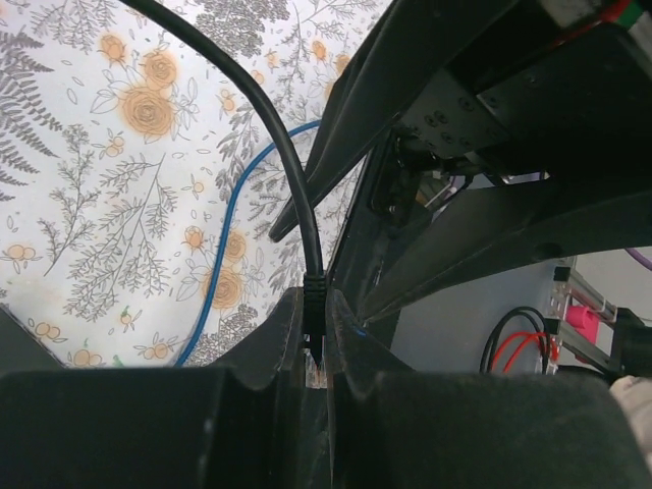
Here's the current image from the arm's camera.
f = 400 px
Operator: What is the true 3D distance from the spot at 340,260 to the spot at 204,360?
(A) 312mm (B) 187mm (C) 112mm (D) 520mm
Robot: B
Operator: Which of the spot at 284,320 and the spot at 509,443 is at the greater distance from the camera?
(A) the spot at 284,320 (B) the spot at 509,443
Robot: A
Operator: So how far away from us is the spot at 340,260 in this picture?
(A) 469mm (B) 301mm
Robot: A
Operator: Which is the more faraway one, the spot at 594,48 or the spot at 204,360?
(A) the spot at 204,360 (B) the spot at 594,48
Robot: A
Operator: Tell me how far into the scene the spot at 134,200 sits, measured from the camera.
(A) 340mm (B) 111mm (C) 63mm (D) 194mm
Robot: A
